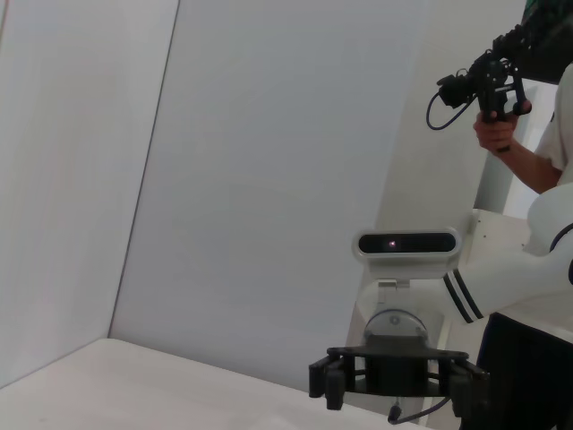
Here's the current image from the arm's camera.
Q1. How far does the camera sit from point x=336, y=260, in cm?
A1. 90.4 cm.

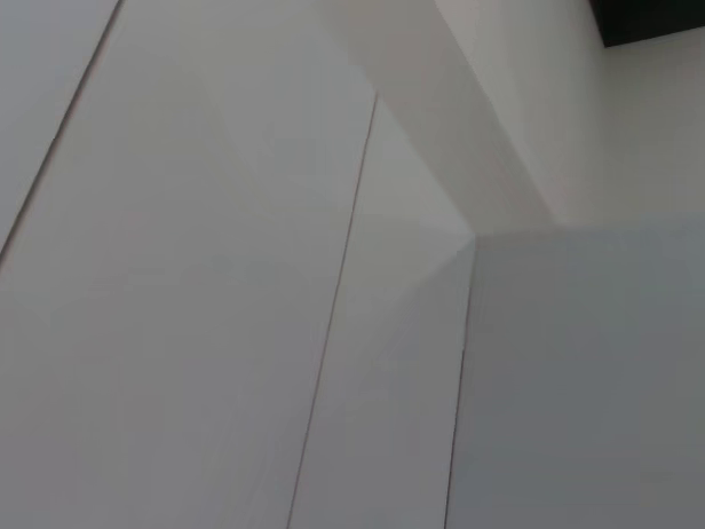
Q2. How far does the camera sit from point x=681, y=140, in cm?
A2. 244.8 cm.

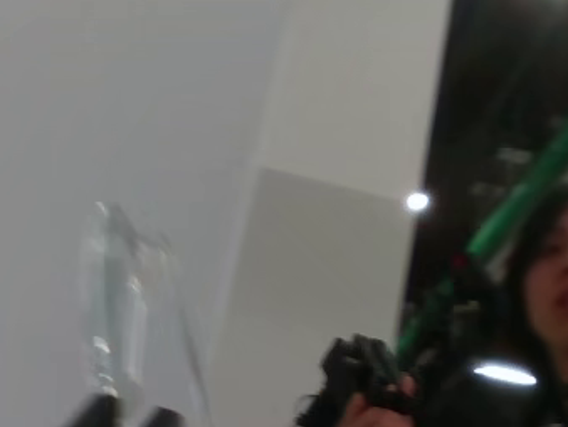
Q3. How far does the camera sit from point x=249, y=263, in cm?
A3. 210.5 cm.

